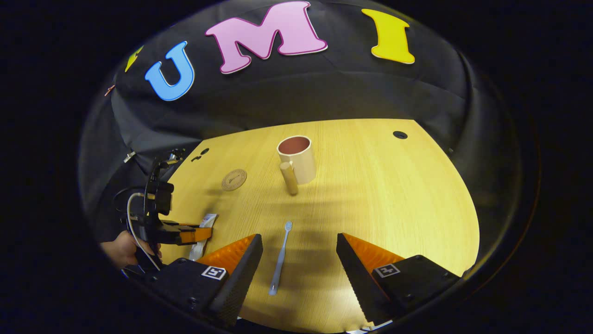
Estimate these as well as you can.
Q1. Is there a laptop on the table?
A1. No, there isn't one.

Q2. How far apart are the point at pixel (197, 250) and the toothbrush at pixel (280, 258) in real space, point to point? In m, please. No need to be exact.
A2. 0.20 metres

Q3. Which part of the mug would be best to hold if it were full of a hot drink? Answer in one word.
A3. Handle

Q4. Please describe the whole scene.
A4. A wide fisheye view shows a light wooden table with a mug, a round tan disc and a thin blue toothbrush on it. Black cloth hangs behind the table with large colourful letters on it, and a person's hand is at the left holding a dark device. Two black and orange gripper fingers reach in from the bottom.

